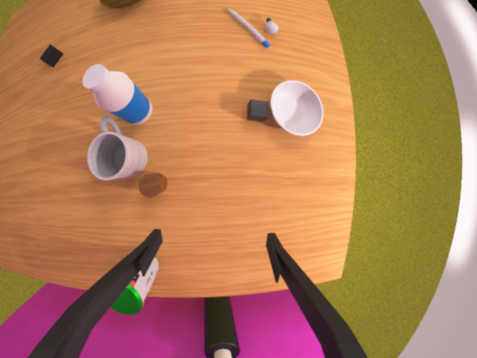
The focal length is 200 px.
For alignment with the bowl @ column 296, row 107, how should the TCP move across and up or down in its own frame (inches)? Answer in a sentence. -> Slide 5.3 in right and 4.7 in up.
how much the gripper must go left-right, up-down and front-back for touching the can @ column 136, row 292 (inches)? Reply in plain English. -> 4.5 in left, 5.0 in down and 1.9 in forward to reach the can @ column 136, row 292.
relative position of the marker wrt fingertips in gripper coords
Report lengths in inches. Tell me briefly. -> 2.0 in right, 11.3 in up and 10.3 in forward, gripper frame.
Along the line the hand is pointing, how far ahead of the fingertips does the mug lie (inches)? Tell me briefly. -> About 7.3 in, forward only.
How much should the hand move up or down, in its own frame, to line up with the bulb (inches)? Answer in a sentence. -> Jog 11.5 in up.
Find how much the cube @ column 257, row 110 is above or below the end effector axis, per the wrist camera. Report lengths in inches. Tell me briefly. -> Approximately 4.1 in up.
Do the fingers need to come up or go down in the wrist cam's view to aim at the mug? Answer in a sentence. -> Camera frame says up.
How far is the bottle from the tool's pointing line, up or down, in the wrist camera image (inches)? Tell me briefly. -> Approximately 4.9 in up.
